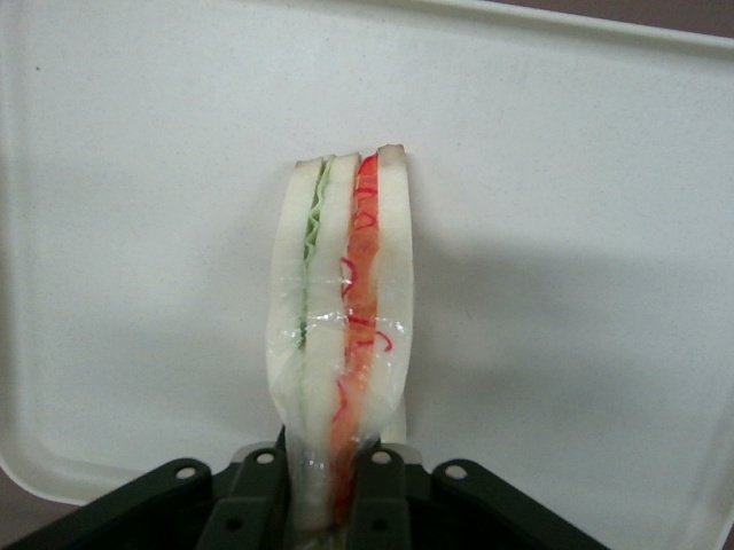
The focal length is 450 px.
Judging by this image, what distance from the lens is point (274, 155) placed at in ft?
0.65

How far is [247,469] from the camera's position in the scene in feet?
0.37

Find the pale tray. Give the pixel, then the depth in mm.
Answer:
(596, 228), 196 mm

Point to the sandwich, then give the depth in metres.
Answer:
(342, 321), 0.139 metres

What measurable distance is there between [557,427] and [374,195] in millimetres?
150

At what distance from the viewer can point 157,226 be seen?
0.684 feet

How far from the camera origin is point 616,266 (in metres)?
0.20

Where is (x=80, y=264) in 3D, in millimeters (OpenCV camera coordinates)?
(-141, -8, 216)

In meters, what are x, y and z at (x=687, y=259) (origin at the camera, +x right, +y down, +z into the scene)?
(0.141, -0.010, 0.197)

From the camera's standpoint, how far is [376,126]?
19.1 centimetres

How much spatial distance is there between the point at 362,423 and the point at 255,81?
14.9 centimetres

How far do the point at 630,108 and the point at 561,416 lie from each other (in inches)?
5.67

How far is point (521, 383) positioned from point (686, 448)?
0.296 feet

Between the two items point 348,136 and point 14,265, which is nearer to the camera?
point 348,136

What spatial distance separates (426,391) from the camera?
0.723ft

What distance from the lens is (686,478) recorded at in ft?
0.73

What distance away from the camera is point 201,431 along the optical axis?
0.23m

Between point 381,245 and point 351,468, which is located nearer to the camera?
point 351,468

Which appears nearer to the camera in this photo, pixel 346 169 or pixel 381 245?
pixel 381 245
